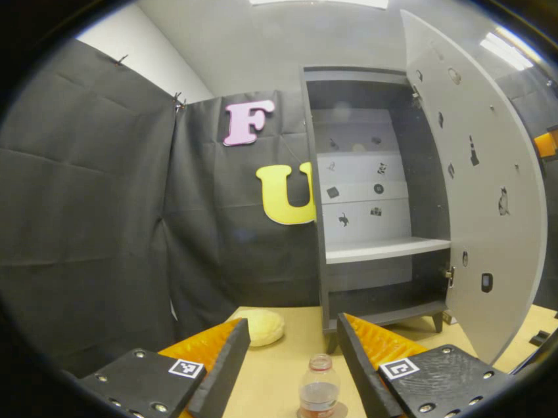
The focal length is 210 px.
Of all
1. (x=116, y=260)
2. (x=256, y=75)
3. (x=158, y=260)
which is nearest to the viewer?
(x=116, y=260)

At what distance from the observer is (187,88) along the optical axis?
5.905 ft

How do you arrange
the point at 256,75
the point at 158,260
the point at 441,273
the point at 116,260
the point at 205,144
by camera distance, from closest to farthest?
1. the point at 441,273
2. the point at 116,260
3. the point at 158,260
4. the point at 205,144
5. the point at 256,75

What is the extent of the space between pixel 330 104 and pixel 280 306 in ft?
3.49

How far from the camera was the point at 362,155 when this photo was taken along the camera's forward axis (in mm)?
783

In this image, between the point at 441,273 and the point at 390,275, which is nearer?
the point at 441,273

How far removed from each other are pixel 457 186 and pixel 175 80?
93.70 inches

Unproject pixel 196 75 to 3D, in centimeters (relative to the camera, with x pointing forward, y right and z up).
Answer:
(198.0, -106.0, 189.1)

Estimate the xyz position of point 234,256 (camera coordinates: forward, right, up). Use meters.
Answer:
(0.954, -0.210, -0.255)

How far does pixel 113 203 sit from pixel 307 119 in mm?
852

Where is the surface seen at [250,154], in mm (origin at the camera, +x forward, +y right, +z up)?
(1044, -148, 318)

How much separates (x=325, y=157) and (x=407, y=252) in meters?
0.53

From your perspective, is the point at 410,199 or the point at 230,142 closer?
the point at 410,199

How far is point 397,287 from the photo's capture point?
0.62 m

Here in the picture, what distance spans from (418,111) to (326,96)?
0.35 m

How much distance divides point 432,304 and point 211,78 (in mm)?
3116

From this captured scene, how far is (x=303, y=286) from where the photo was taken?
2.918 feet

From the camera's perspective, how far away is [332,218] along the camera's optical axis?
772 millimetres

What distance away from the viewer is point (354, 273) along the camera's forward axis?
69.7 centimetres

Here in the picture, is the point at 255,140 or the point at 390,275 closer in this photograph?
the point at 390,275

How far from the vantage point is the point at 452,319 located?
41.5 centimetres

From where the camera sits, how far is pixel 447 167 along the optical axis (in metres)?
0.42

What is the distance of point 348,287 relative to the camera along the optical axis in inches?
27.32
